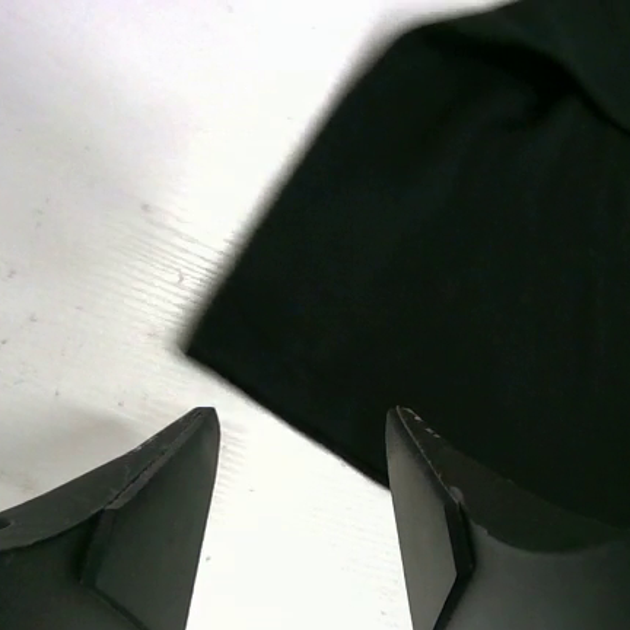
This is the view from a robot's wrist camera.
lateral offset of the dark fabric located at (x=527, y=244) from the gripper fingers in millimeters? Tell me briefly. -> 103 millimetres to the right.
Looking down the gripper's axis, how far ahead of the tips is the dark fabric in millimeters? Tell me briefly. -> It's 127 millimetres.
